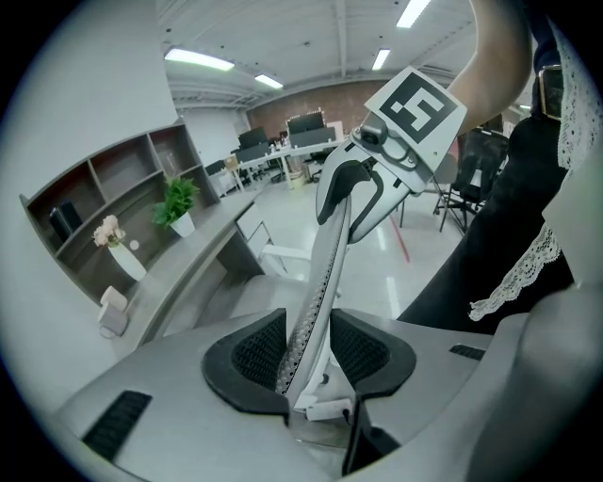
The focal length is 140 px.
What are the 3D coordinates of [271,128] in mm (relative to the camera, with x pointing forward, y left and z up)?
(4271, 1133, 4077)

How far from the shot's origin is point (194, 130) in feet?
8.619

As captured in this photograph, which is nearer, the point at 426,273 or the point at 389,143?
the point at 389,143

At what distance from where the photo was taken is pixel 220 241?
577mm

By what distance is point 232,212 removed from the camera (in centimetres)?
66.6

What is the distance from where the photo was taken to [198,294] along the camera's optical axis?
756 mm

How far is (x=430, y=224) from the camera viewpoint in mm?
1201

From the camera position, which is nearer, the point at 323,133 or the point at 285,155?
the point at 323,133

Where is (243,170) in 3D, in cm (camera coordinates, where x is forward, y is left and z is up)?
(346.4, 162.0, 191.8)

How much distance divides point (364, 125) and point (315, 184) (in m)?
2.813

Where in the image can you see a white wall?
(86, 95)

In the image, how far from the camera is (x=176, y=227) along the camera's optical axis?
533 millimetres

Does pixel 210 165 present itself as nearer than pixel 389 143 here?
No

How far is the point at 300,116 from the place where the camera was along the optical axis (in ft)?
6.416

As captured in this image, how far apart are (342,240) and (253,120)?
630.5 centimetres

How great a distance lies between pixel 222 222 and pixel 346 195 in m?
0.591

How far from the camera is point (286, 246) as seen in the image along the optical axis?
1513 millimetres

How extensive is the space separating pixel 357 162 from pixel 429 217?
1.757 m
